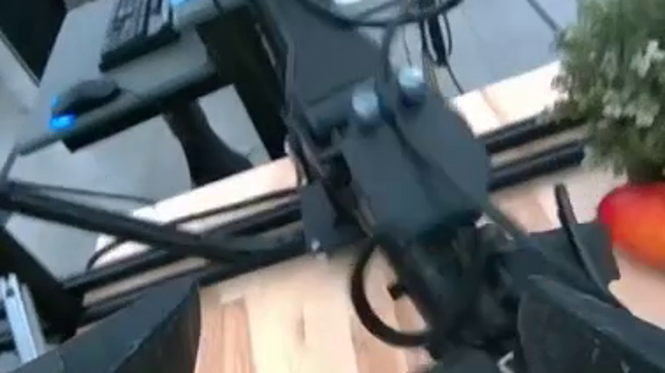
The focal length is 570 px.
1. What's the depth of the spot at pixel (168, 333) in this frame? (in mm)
84 mm
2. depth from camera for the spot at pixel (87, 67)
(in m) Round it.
1.03 m
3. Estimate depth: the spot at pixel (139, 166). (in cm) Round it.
228 cm
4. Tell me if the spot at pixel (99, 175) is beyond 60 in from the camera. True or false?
true
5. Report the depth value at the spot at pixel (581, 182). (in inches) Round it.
23 in
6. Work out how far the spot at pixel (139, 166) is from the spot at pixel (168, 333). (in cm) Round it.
233 cm
